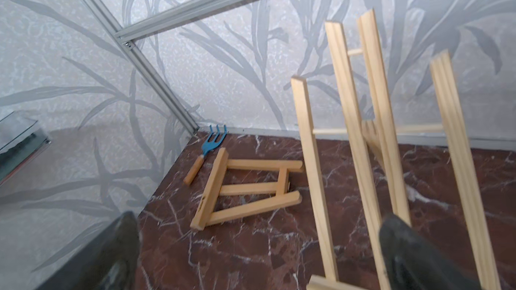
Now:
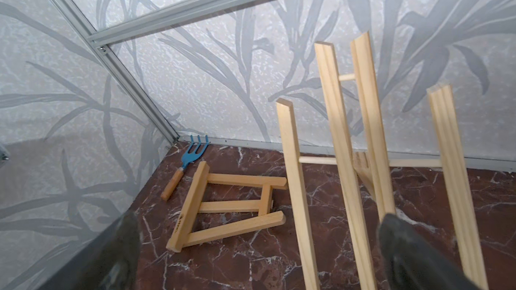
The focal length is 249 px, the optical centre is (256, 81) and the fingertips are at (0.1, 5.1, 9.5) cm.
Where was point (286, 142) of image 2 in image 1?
[300, 116]
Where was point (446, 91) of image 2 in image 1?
[445, 59]
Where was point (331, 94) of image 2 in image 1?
[341, 69]
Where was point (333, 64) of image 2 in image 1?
[342, 41]
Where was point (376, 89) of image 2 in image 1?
[382, 63]
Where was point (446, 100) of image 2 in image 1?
[443, 65]
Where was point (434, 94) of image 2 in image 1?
[434, 62]
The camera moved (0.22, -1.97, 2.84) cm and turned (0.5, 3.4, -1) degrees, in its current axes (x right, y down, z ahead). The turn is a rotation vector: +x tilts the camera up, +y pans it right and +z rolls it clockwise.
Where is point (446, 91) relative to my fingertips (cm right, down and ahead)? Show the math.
Same point in image 1: (445, 59)
Lens distortion: small
With the camera's turn undone = (445, 59) rotated by (-0.5, -3.4, 1) degrees = (423, 65)
Disparity in y = 65 - 91 = -26 px
Pixels from centre = 65 - 81 = -16 px
Depth = (focal length * move down - pixels from centre * move ahead) / disparity = (249 * (-1.97) - (-16) * 2.84) / (-26) = (-490.53 - (-45.44)) / (-26) = -445.09 / (-26) = 17.1 cm
Right of the camera = (x - centre x) * depth / focal length = (446 - 256) * 17.1 / 249 = 13.0 cm
Down from the camera = (y - centre y) * depth / focal length = (91 - 81) * 17.1 / 249 = 0.7 cm
From the fingertips = (right, down, depth) - fingertips = (13.0, 0.7, 17.1) - (0.1, 5.1, 9.5) = (12.9, -4.4, 7.6) cm
Between the fingers? no
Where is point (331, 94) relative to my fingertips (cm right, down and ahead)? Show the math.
Same point in image 1: (341, 69)
Lens distortion: small
With the camera's turn undone = (341, 69) rotated by (-0.5, -3.4, 1) degrees = (325, 73)
Disparity in y = 73 - 94 = -21 px
Pixels from centre = 73 - 81 = -8 px
Depth = (focal length * move down - pixels from centre * move ahead) / disparity = (249 * (-1.97) - (-8) * 2.84) / (-21) = (-490.53 - (-22.72)) / (-21) = -467.81 / (-21) = 22.3 cm
Right of the camera = (x - centre x) * depth / focal length = (331 - 256) * 22.3 / 249 = 6.7 cm
Down from the camera = (y - centre y) * depth / focal length = (94 - 81) * 22.3 / 249 = 1.2 cm
From the fingertips = (right, down, depth) - fingertips = (6.7, 1.2, 22.3) - (0.1, 5.1, 9.5) = (6.6, -3.9, 12.8) cm
Between the fingers? no
